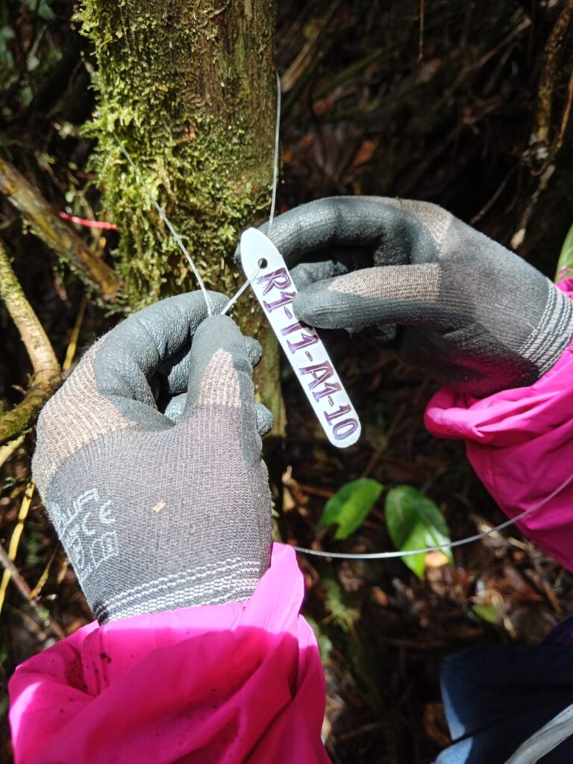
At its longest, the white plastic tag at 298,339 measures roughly 11.7 cm.
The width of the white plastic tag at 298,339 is 1.9 cm.
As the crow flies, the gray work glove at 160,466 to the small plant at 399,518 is 26.1 cm.
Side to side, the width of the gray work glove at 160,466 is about 9.7 cm.
